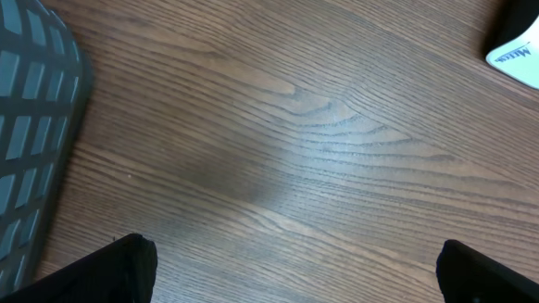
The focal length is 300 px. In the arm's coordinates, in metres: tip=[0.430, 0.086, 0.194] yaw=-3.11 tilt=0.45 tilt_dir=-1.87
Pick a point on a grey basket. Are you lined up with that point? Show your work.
Grey basket: at (44, 78)
Spot straight below the gripper: (261, 175)
Offset right in the image ≈ -0.138 m
Offset up in the image ≈ 0.072 m
Image right, in the arm's axes = (cos(yaw), sin(yaw)) = (cos(-3.11), sin(-3.11)) = (-1.000, -0.032)
Image up, in the arm's axes = (-sin(yaw), cos(yaw)) = (0.032, -1.000)
Move = offset right × image right + offset up × image up = -0.138 × (-1.000, -0.032) + 0.072 × (0.032, -1.000) = (0.140, -0.068) m
Target = tip + move = (0.430, 0.086) + (0.140, -0.068) = (0.570, 0.018) m
Distance to move = √(0.140² + (-0.068)²) = 0.156 m
Lined up (within 0.02 m)? 0.156 ≥ 0.02, so no
